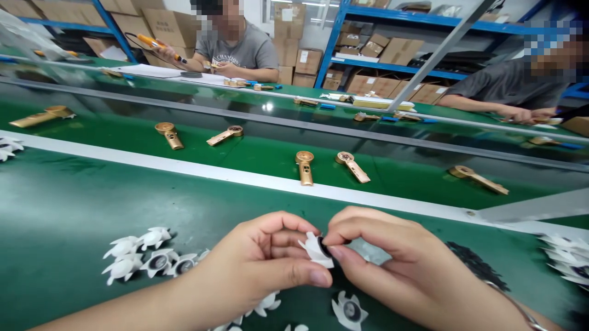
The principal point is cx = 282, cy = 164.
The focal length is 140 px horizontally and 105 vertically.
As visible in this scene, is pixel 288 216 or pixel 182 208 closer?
pixel 288 216

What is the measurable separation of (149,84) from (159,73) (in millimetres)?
118

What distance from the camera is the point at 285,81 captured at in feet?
6.306

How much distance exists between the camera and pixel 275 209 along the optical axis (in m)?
0.264

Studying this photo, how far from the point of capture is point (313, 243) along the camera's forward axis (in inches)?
4.93

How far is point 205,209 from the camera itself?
0.251 m

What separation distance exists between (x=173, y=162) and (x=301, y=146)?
335 mm

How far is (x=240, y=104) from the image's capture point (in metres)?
1.211

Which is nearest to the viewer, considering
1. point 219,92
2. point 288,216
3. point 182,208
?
point 288,216

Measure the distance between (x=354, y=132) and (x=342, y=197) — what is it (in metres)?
0.418

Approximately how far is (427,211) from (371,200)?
4.17 inches

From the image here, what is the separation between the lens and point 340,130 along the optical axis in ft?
1.879

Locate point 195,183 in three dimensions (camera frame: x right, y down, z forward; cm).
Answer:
(-17.6, 5.1, 28.9)

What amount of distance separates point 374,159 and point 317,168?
0.603 feet

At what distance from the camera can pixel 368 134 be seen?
1.872 feet

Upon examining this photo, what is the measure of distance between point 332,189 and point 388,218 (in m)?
0.176

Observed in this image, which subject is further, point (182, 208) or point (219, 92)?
point (219, 92)

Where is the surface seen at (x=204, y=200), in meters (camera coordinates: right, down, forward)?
(-0.143, 0.088, 0.263)

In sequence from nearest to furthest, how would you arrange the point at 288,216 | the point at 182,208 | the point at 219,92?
the point at 288,216 → the point at 182,208 → the point at 219,92

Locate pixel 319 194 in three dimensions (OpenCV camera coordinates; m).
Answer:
(0.075, 0.080, 0.286)

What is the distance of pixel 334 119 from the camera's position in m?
1.821

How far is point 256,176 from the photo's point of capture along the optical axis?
31.2cm
